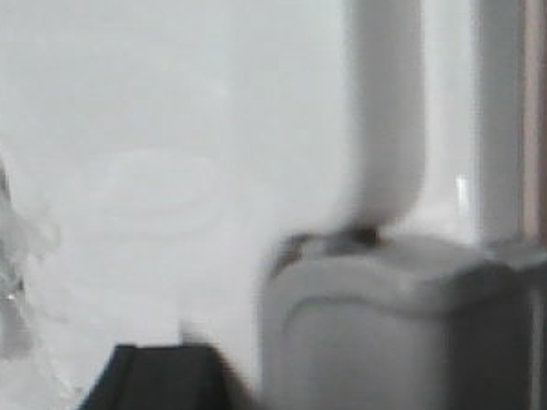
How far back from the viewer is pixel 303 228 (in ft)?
0.301

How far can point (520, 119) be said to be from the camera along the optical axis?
0.083 meters

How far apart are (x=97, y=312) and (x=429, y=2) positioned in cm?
7.1

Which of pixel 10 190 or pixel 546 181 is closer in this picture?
pixel 546 181

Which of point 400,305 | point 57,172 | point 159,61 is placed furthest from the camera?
point 57,172

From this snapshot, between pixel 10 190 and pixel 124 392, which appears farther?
pixel 10 190

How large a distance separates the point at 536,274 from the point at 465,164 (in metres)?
0.012

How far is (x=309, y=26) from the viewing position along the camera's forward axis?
8.5 cm

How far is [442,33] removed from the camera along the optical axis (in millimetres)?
83

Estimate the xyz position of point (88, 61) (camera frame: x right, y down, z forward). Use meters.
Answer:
(-0.022, -0.018, 0.113)

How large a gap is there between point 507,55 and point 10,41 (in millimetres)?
72

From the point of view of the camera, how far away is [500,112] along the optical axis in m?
0.083

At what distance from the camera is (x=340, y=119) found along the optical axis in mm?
85

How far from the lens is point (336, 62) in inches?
3.29

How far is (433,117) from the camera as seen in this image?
8.6 centimetres

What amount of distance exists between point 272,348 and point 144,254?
0.095ft

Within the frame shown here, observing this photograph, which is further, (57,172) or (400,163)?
(57,172)

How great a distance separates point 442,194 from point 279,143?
1.7 centimetres

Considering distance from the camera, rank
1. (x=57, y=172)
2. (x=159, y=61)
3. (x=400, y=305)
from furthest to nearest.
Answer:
(x=57, y=172) > (x=159, y=61) > (x=400, y=305)

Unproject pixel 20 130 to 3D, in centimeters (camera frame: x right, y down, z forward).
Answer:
(-3.5, -1.1, 13.2)

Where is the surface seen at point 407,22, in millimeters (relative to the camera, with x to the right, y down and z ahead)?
(12, -17, 83)

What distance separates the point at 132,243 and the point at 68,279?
2.0 cm

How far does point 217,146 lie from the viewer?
100 millimetres
